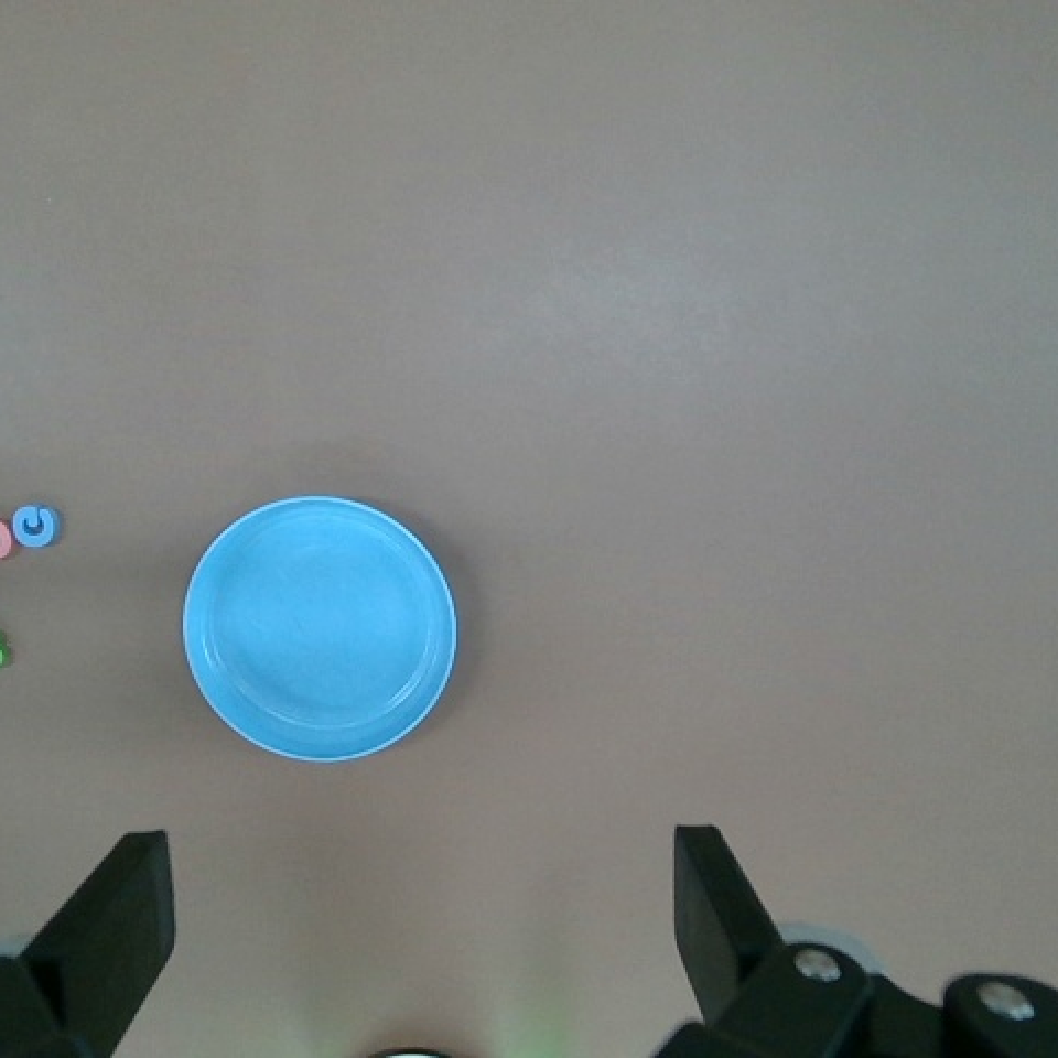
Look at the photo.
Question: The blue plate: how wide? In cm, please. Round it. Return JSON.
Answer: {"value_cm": 20}

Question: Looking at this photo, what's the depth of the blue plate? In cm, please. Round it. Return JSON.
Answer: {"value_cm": 64}

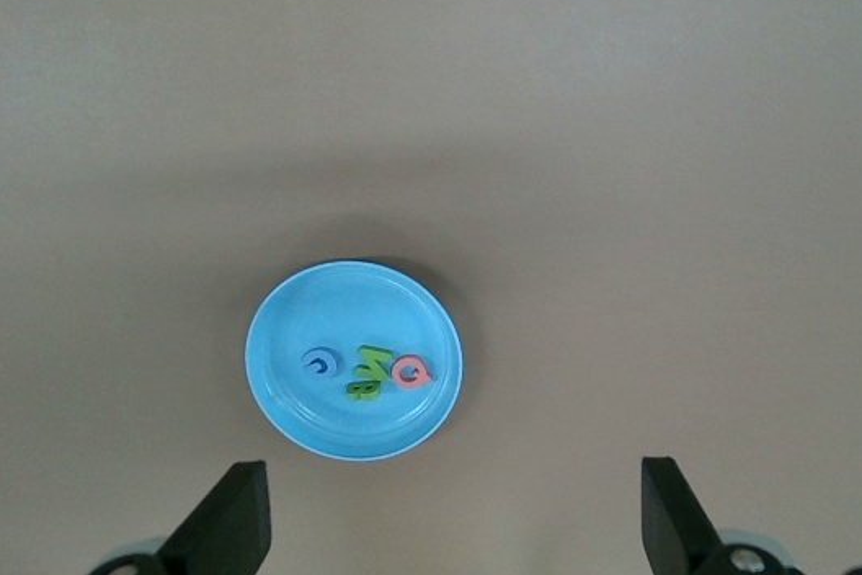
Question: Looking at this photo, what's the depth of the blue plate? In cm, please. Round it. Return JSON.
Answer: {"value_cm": 60}

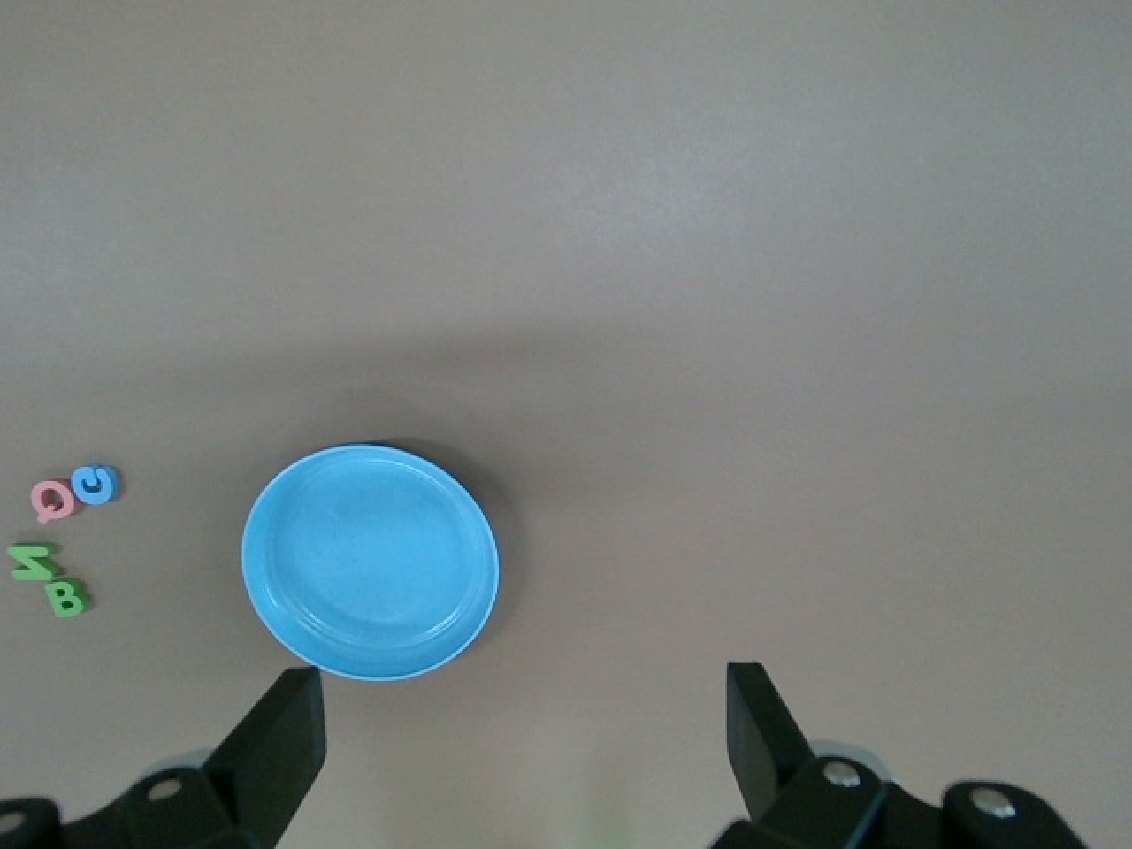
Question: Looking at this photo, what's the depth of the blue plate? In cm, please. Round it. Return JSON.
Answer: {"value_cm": 55}

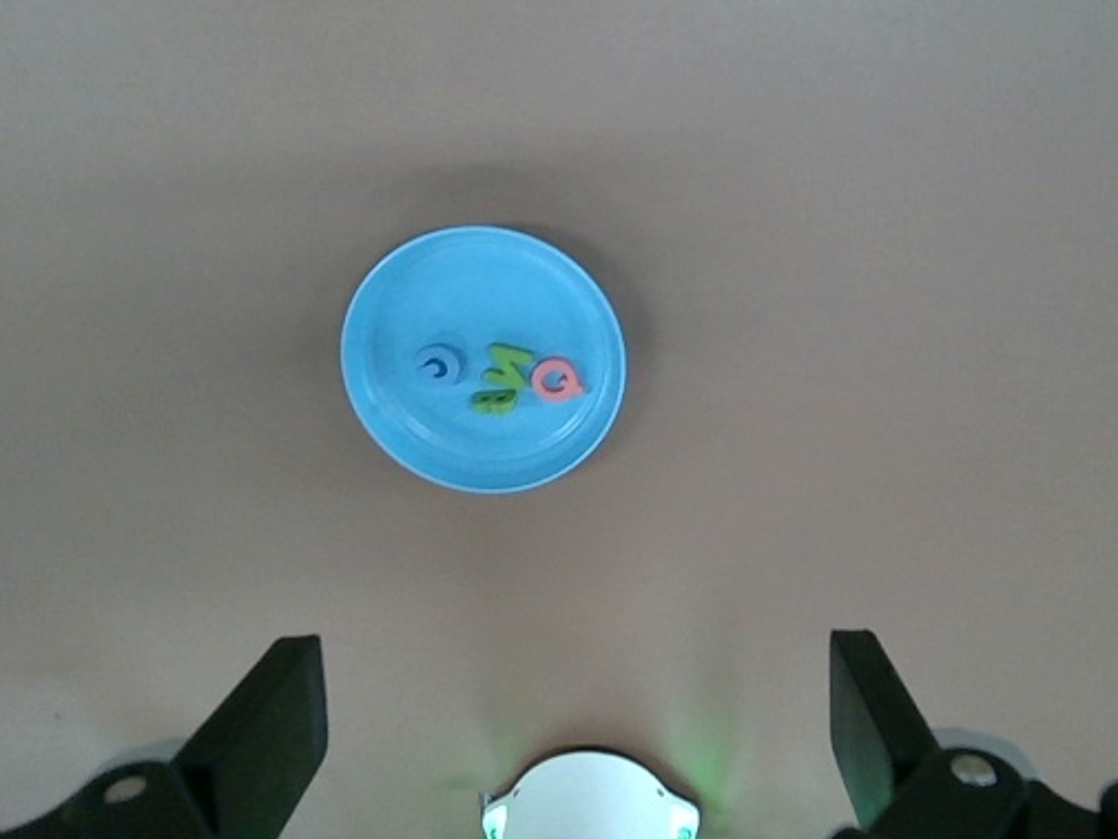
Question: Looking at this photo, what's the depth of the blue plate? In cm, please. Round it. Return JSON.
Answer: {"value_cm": 61}

